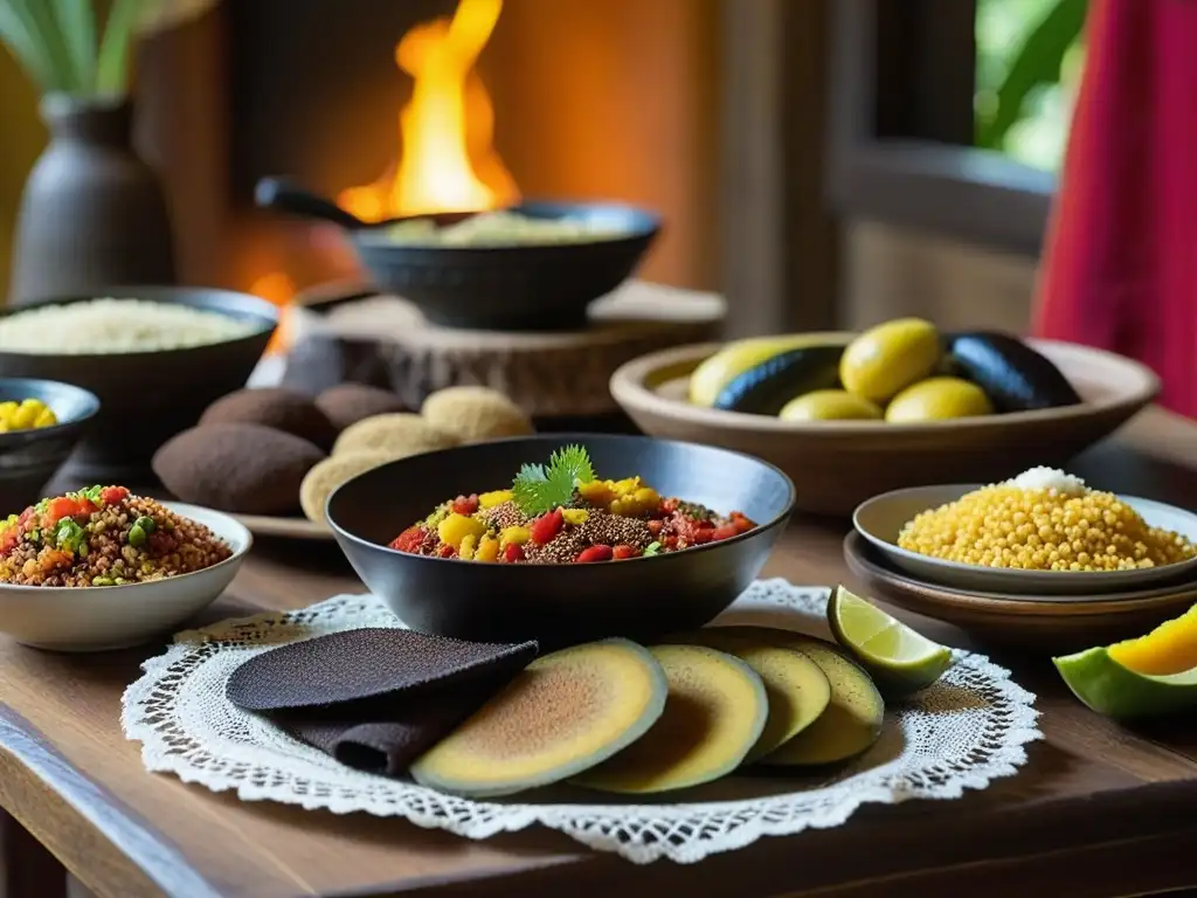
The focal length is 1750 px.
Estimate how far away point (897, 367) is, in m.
1.432
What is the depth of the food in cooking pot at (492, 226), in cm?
193.4
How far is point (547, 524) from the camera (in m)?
1.029
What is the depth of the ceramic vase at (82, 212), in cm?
201.6
